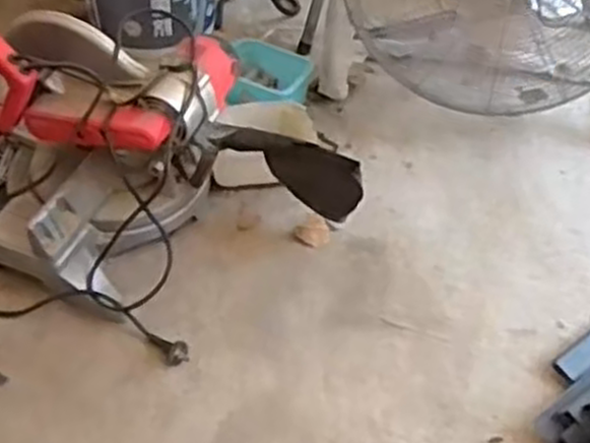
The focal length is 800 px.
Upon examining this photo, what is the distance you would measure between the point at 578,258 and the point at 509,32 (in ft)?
1.489

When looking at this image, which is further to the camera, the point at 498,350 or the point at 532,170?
the point at 532,170

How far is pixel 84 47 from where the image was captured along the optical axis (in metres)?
1.131

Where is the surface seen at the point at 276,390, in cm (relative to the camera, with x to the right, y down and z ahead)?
(-2.6, 23.0, 111.6)

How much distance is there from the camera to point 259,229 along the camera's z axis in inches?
51.48

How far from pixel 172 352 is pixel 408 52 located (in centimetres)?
75.9

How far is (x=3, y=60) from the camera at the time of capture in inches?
42.11

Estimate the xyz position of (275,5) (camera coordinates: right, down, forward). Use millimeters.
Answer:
(-42, -457, 1665)

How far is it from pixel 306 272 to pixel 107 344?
0.319m

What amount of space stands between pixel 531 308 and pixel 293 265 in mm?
360

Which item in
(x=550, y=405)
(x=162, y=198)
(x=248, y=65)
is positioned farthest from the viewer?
(x=248, y=65)

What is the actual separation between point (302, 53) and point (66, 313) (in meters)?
0.744

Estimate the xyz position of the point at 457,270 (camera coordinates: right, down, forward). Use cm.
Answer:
(24.9, 7.4, 125.0)

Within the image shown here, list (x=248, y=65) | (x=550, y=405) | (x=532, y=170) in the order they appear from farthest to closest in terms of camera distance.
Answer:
(x=248, y=65) → (x=532, y=170) → (x=550, y=405)

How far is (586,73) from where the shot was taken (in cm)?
161.3

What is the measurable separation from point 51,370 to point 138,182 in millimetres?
307

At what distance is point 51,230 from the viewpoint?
1.159m

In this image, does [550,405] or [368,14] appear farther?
[368,14]

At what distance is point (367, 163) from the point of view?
140.2cm

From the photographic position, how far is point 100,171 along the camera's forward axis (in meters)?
1.200

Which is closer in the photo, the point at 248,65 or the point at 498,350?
the point at 498,350

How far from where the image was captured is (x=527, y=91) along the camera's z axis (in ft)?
4.872

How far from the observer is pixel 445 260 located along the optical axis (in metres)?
1.262
